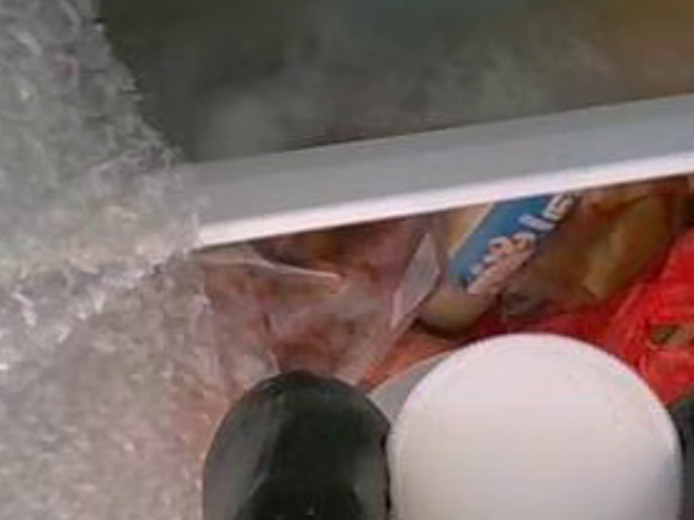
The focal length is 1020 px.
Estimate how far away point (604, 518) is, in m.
0.092
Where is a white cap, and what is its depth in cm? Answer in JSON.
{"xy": [534, 450], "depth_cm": 9.4}
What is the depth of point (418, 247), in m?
0.453
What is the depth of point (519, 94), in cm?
38.7
